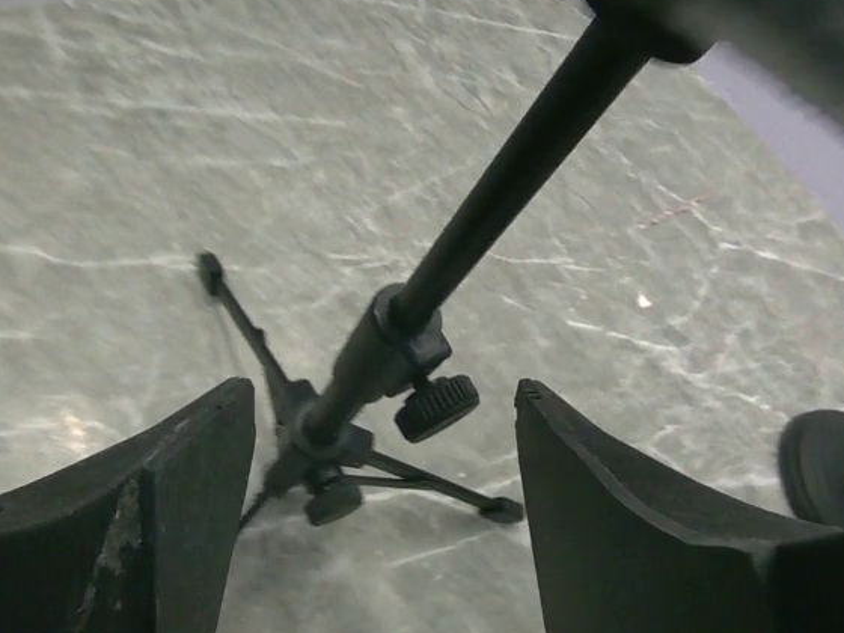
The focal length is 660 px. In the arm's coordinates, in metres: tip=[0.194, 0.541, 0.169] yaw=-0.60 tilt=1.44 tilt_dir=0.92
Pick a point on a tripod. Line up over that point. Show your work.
Tripod: at (338, 434)
Where the gripper would land: (271, 545)
Gap right in the picture ~ 0.007 m
Gap up in the picture ~ 0.020 m
Picture right, in the arm's axes = (cos(yaw), sin(yaw)) = (cos(-0.60), sin(-0.60)) = (0.825, -0.565)
Picture up, in the arm's axes = (-sin(yaw), cos(yaw)) = (0.565, 0.825)
Move = gap right * picture right + gap up * picture up = 0.007 * (0.825, -0.565) + 0.020 * (0.565, 0.825) = (0.017, 0.013) m
Target = tip + move = (0.194, 0.541) + (0.017, 0.013) = (0.211, 0.554) m
Distance to move = sqrt(0.017**2 + 0.013**2) = 0.021 m
Lined up before the move (within 0.02 m)? 0.021 >= 0.02, so no
